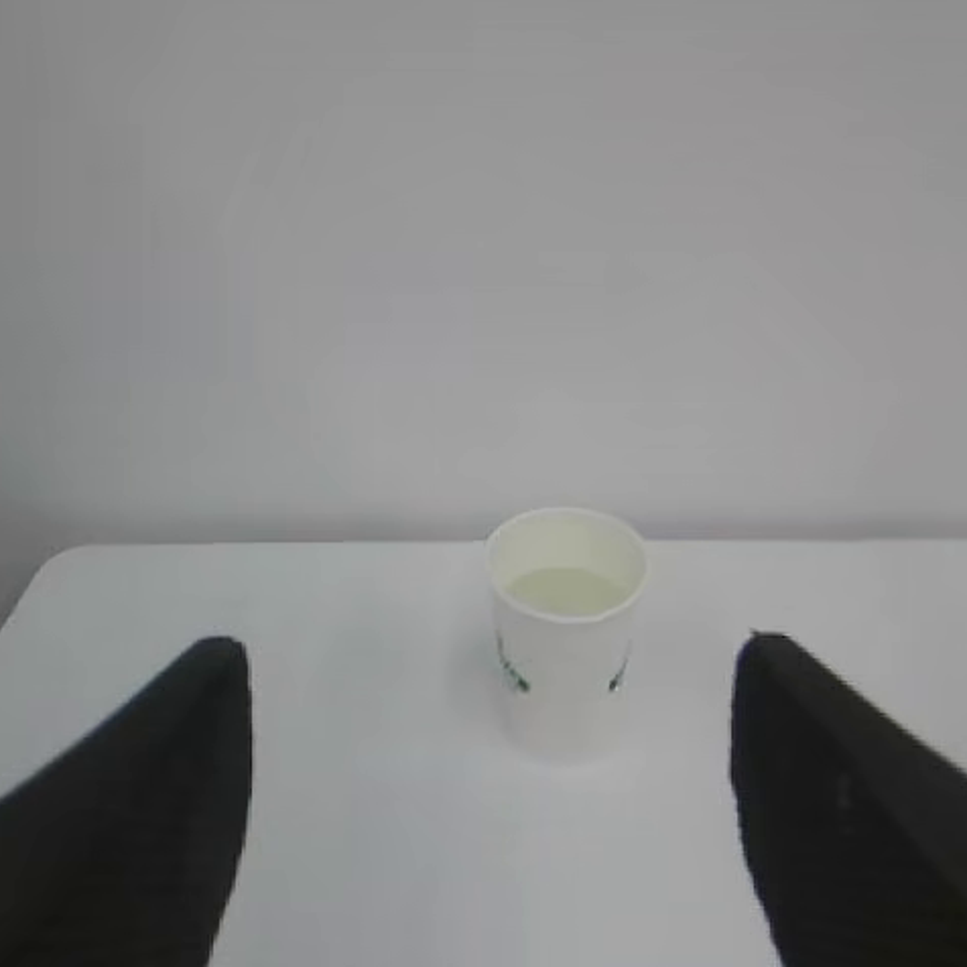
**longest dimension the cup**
12.6 centimeters

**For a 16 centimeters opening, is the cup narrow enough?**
yes

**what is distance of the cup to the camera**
52.2 centimeters

